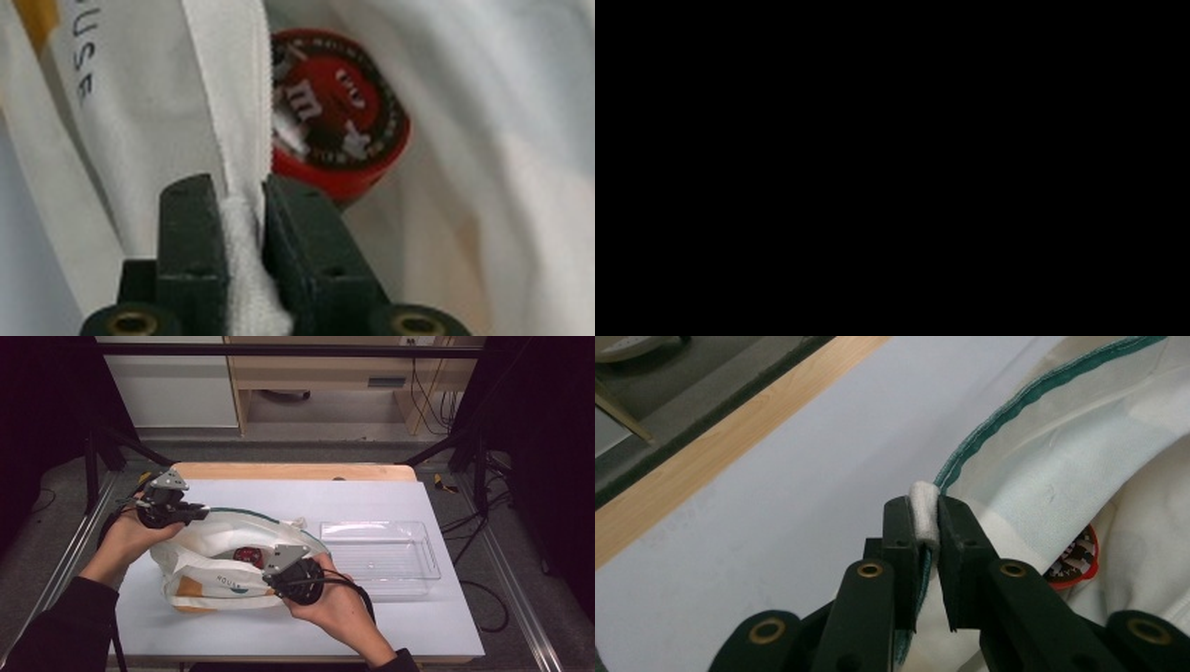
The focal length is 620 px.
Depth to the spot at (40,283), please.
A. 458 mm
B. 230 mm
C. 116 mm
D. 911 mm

B

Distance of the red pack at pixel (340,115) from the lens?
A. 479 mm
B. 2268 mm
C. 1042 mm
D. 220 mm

D

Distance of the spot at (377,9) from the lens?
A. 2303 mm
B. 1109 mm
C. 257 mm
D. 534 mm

C

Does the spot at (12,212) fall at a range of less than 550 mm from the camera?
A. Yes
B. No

A

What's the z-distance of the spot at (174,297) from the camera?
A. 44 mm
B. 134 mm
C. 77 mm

C

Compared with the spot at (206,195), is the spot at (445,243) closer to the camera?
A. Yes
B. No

B

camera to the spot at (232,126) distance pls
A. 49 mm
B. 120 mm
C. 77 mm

B

